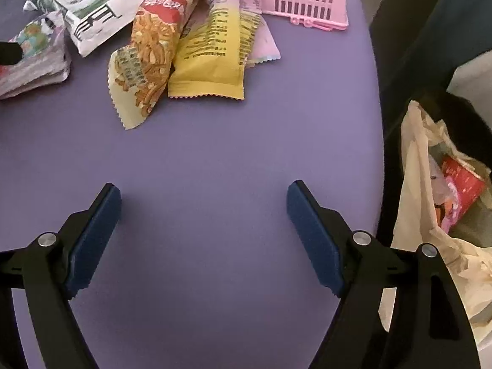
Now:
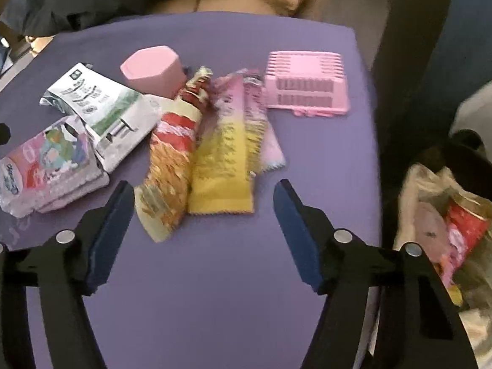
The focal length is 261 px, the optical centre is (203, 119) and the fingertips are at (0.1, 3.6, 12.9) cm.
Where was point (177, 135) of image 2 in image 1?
[166, 7]
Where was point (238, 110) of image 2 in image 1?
[233, 0]
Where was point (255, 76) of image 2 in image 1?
out of view
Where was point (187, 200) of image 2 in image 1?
[168, 79]
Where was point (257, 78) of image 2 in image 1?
out of view
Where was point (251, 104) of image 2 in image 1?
[247, 0]
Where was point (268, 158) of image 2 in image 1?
[261, 52]
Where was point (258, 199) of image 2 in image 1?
[248, 91]
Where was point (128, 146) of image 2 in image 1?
[108, 32]
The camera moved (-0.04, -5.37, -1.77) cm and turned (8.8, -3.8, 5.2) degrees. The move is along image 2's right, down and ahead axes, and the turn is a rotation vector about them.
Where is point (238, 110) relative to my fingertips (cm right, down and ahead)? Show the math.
In image 1: (233, 0)
Lens distortion: too large to triangulate
Depth by eye ≈ 20.0 cm
Right of the camera = (x − centre x) × depth ÷ focal length = (238 − 203) × 20.0 ÷ 261 = 2.7 cm
Down from the camera = (y − centre y) × depth ÷ focal length = (110 − 119) × 20.0 ÷ 261 = -0.7 cm
Offset = (right, down, depth) − fingertips = (2.7, -0.7, 20.0) − (0.1, 3.6, 12.9) = (2.6, -4.3, 7.1) cm
Would closing now pinch that exact spot? no
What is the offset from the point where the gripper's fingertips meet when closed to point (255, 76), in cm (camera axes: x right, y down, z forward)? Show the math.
In image 1: out of view, so can't triangulate
Depth by eye ≈ 22.5 cm
Right of the camera = (x − centre x) × depth ÷ focal length = (255 − 203) × 22.5 ÷ 261 = 4.5 cm
Down from the camera = (y − centre y) × depth ÷ focal length = (76 − 119) × 22.5 ÷ 261 = -3.7 cm
Offset = (right, down, depth) − fingertips = (4.5, -3.7, 22.5) − (0.1, 3.6, 12.9) = (4.4, -7.3, 9.6) cm
Would closing now pinch that exact spot? no
